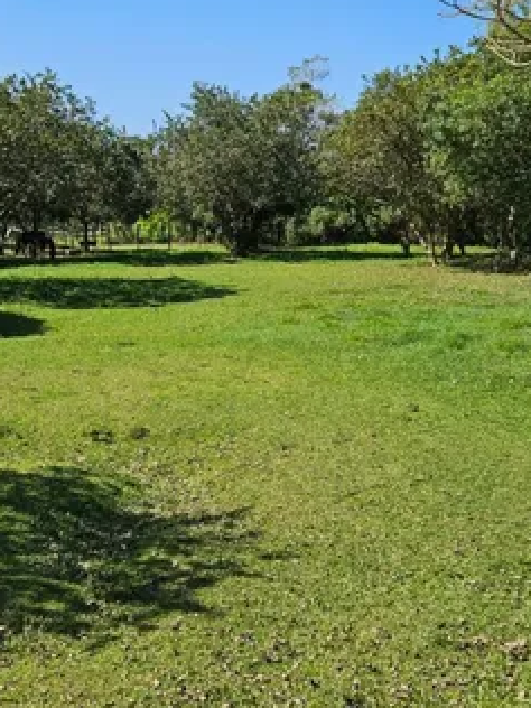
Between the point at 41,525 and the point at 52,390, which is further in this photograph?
the point at 52,390

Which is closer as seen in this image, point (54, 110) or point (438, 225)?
point (54, 110)

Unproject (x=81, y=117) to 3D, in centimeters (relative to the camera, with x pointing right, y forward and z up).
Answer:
(-898, 4259, 1149)

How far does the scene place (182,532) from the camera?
8.41 metres

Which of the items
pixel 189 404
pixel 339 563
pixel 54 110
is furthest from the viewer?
pixel 54 110

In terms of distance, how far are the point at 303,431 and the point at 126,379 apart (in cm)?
468

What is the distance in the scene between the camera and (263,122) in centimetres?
4876

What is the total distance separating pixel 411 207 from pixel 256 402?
103ft

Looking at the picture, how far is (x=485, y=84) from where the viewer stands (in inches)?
1215

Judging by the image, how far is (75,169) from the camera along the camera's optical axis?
3658 cm

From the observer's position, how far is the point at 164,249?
2417 inches

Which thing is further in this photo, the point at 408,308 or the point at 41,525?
the point at 408,308

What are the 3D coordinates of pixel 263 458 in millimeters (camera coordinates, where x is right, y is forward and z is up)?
(-28, 10788, -1332)

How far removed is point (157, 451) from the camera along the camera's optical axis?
1131cm

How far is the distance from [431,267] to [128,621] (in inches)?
1401

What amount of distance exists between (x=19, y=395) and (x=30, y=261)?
36104 millimetres

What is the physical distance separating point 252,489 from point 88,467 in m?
2.31

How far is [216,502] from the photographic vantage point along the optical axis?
9298 mm

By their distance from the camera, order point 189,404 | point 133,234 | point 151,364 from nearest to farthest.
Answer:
point 189,404 < point 151,364 < point 133,234

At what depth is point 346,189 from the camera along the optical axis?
48.8 metres

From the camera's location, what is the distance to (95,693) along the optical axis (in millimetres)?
5316

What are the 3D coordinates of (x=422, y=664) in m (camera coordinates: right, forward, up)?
(1.06, 5.63, -2.09)

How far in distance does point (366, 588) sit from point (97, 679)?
7.85ft
